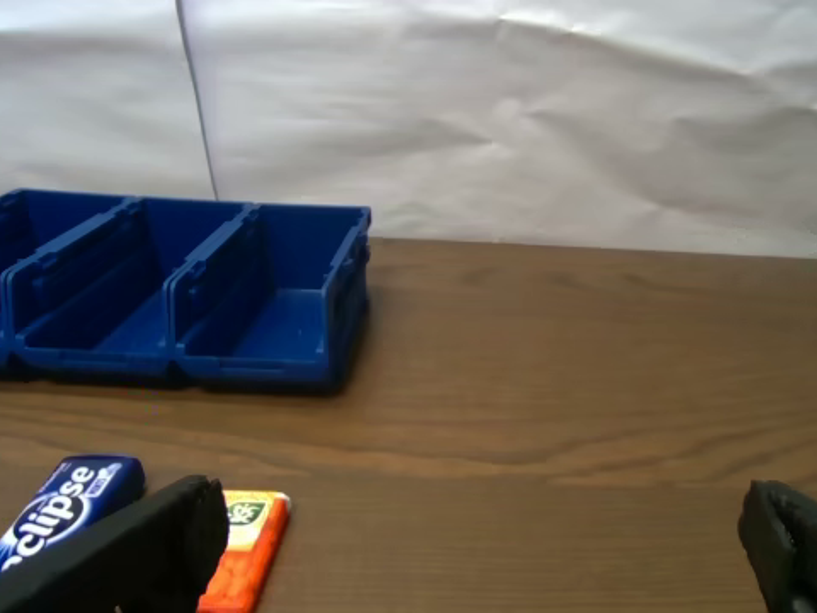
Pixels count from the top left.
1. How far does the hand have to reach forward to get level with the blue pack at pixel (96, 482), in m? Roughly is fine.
0.12 m
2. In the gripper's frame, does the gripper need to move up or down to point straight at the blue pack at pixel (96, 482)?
Down
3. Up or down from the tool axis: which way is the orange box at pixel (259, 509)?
Down
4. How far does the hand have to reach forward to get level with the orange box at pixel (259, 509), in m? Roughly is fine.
0.12 m
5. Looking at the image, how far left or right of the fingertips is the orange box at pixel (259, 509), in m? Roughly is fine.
Left 0.12 m
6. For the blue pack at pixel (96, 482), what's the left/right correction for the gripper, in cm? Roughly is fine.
Left 20 cm
